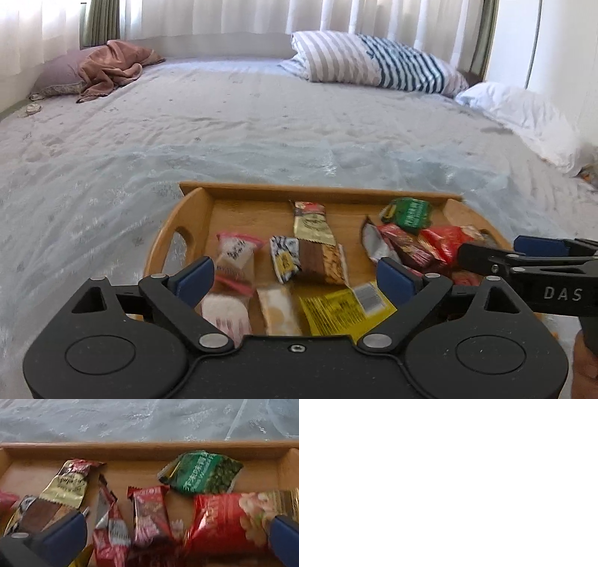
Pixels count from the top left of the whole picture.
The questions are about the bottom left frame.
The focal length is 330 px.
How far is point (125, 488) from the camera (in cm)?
29.3
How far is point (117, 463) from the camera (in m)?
0.325
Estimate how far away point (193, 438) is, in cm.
35.7
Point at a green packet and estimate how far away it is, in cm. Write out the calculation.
Position in the image: (205, 471)
Edge pixels: (157, 475), (240, 470)
Apparent size = √((240 − 157)² + (475 − 470)²) = 83 px
True size ≈ 7.2 cm
Distance from the camera = focal length × true size / apparent size = 330 × 7.2 / 83 = 28.6 cm
